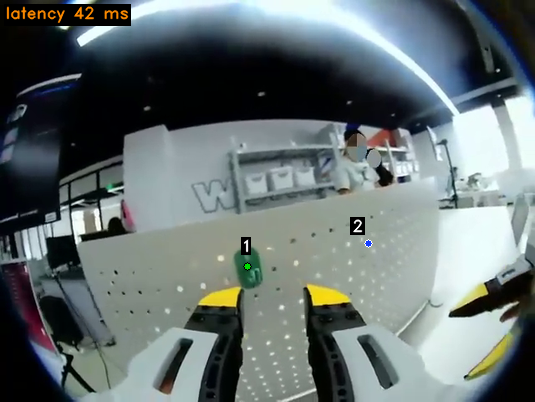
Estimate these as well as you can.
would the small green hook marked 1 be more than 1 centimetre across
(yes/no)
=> yes
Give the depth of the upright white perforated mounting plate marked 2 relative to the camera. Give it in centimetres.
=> Roughly 22.3 centimetres from the viewpoint.
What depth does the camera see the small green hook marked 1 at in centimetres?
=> It's 17.3 centimetres away.
